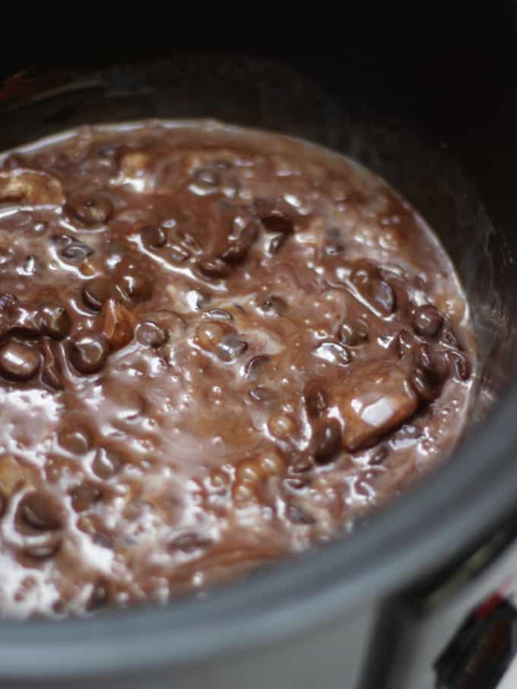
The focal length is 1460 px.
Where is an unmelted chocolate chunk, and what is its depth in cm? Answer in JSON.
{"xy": [375, 404], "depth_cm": 34.7}
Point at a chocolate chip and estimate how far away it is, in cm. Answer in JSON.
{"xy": [90, 208], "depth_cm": 39.2}
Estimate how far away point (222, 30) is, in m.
0.418
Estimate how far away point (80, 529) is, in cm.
32.9
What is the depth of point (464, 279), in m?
0.392
